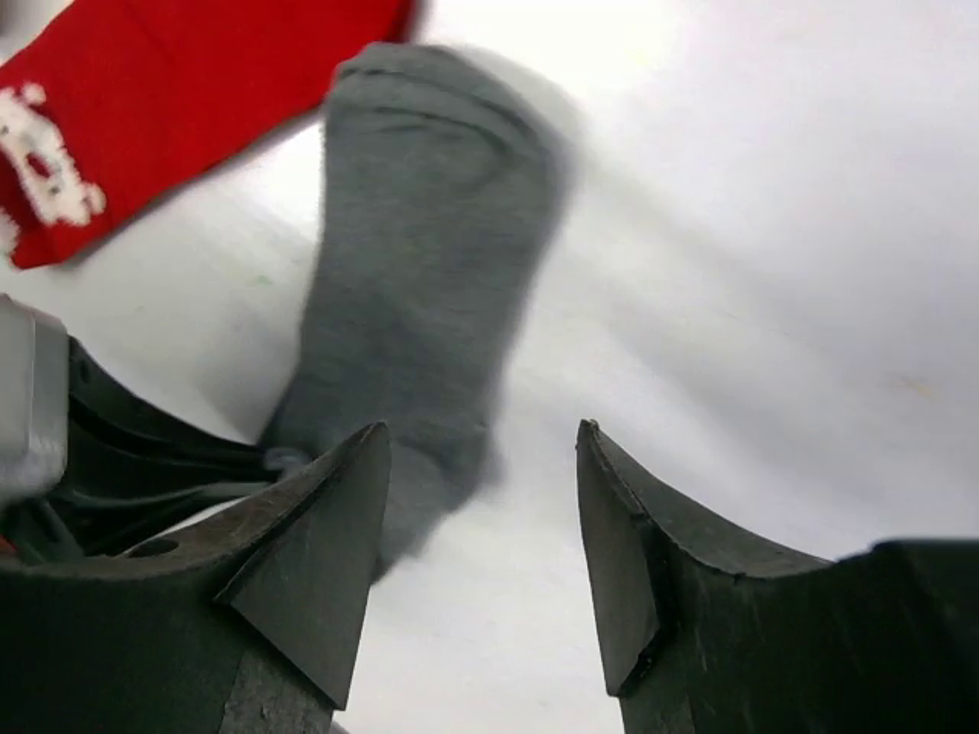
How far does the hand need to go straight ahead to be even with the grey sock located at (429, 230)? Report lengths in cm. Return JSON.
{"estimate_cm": 10.3}
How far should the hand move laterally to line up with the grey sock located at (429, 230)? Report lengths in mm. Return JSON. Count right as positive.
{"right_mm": -23}
